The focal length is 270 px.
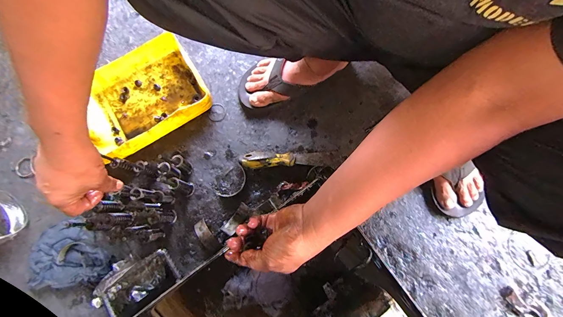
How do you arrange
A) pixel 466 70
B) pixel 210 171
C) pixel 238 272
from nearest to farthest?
pixel 466 70
pixel 238 272
pixel 210 171

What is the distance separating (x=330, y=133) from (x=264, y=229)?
0.270m

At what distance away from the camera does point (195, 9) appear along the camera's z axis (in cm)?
24.5

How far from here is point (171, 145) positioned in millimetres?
559

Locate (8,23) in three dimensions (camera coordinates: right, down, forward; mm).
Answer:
(-221, -109, 216)

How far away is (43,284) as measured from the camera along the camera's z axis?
48.5cm

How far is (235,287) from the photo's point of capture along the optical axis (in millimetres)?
457

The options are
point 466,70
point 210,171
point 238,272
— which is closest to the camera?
point 466,70

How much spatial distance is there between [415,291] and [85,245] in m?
0.613

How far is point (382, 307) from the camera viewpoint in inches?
10.67

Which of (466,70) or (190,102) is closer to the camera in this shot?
(466,70)

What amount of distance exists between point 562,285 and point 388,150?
51.1 centimetres

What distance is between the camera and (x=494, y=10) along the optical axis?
0.616 feet

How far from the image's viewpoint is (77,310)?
1.609ft

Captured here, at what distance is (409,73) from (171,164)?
42.3 cm

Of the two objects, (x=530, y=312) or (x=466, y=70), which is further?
(x=530, y=312)

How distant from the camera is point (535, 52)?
0.195 m

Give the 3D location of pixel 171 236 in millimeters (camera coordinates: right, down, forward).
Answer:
(-211, 149, 511)

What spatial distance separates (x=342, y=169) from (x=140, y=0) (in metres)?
0.276

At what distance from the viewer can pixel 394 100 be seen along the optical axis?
1.877 feet

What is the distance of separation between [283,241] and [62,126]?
27.3cm

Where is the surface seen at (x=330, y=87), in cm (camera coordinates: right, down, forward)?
(10.7, -15.3, 57.8)
